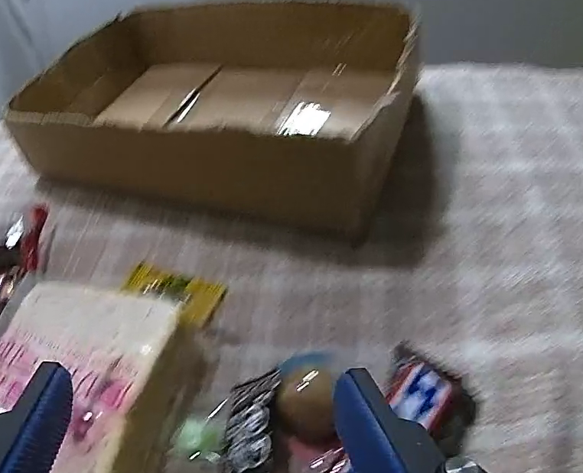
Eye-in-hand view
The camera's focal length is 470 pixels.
Distance from camera: which is greater, the round brown sweet at pixel column 309, row 392 or the open cardboard box at pixel column 219, row 151?
the open cardboard box
depth check: the large wrapped cake slab at pixel column 93, row 380 vs the surface at column 224, row 254, which is farther
the surface at column 224, row 254
how far between the surface at column 445, row 374 and the checked tablecloth at pixel column 541, row 304
71 millimeters
Quick check: how far is the large wrapped cake slab at pixel column 93, row 380 from the round brown sweet at pixel column 309, row 392?
80 millimeters
the camera and the checked tablecloth at pixel column 541, row 304 more than 90 millimeters apart? Return a boolean.
true
